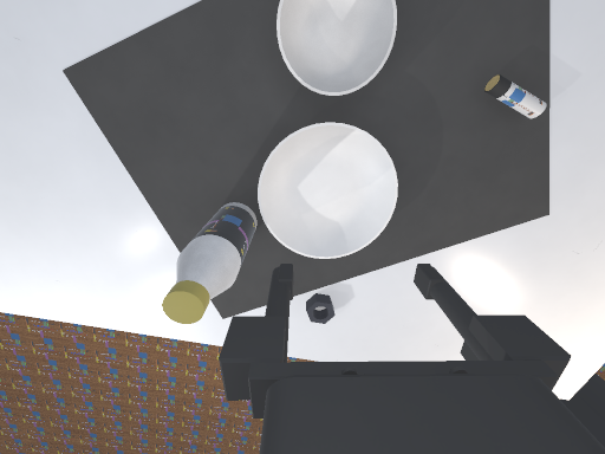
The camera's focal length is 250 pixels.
The estimated depth of the battery at column 515, row 96 from the camera is 27 cm.
From the camera's viewpoint, the closer of the nut at column 319, row 313 and the spot at column 238, row 64 is the spot at column 238, row 64.
For the bowl at column 327, row 190 versus the bottle at column 210, row 263, closer to the camera is the bottle.
The depth of the spot at column 150, row 273 is 37 cm.
Of the spot at column 589, row 286 and the spot at column 417, row 76, the more distant from the viewpoint is the spot at column 589, row 286.
Seen from the camera, the spot at column 182, row 96 lies at a depth of 28 cm.
Of the pair the spot at column 135, row 168 and the spot at column 193, row 57, the one farther out is the spot at column 135, row 168.
